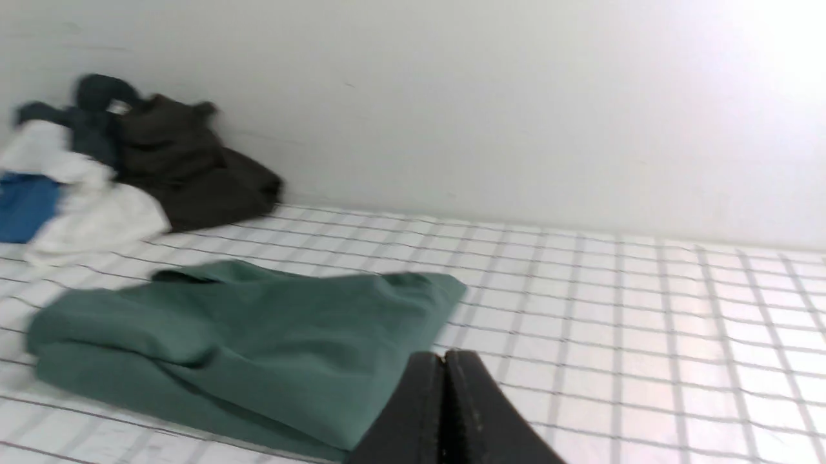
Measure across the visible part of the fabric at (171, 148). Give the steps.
Physical size: about 21.8 cm
Endpoints: (134, 107), (237, 220)
Size in the image = sqrt((237 - 134)^2 + (220 - 107)^2) = 153 px
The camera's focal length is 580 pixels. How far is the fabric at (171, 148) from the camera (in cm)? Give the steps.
Depth = focal length * physical size / size in the image = 580 * 21.8 / 153 = 82.6 cm
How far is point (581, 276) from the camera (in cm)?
68.6
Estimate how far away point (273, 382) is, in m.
0.433
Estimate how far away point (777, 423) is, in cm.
46.4
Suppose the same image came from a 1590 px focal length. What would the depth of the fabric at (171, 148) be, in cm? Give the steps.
Depth = focal length * physical size / size in the image = 1590 * 21.8 / 153 = 226.5 cm
